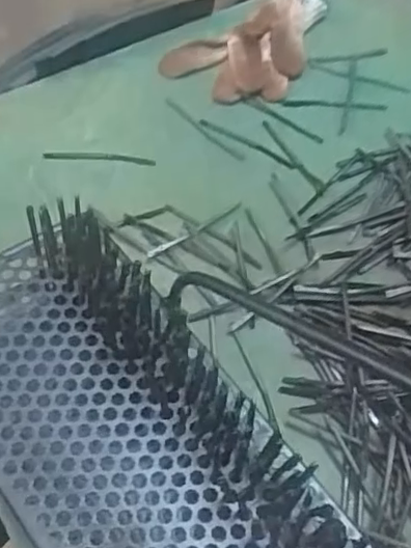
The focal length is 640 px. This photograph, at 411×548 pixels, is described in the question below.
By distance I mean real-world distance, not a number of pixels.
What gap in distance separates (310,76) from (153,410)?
42.4 cm

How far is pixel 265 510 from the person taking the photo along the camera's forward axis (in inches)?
12.79

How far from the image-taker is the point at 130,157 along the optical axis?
0.582 m

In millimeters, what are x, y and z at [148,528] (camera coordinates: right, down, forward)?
(-29, 133, 316)

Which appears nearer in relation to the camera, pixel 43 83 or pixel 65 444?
pixel 65 444

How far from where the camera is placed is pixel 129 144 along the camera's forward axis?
23.11 inches

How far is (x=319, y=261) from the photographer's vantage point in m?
0.520

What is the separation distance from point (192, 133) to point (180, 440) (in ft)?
1.116

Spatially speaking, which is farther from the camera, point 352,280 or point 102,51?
point 102,51

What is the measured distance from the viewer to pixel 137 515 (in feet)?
1.048

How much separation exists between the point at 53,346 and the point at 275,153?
30.3 centimetres

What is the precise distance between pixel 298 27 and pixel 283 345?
1.148 ft

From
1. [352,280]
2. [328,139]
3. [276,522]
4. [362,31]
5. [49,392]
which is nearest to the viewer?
[276,522]

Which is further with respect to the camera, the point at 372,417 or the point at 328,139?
the point at 328,139

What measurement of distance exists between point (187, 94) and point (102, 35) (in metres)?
0.104

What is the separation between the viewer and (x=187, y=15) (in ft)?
2.251

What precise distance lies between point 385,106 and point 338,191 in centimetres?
12.2

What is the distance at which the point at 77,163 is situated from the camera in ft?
1.881

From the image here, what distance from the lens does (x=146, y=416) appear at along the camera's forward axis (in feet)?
1.161

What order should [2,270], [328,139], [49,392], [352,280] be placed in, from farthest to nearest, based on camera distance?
[328,139]
[352,280]
[2,270]
[49,392]

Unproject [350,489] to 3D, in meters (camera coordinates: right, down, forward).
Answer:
(0.097, 0.145, 0.414)

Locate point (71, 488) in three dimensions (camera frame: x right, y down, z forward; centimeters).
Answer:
(-7.2, 11.5, 32.6)

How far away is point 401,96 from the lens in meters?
0.647
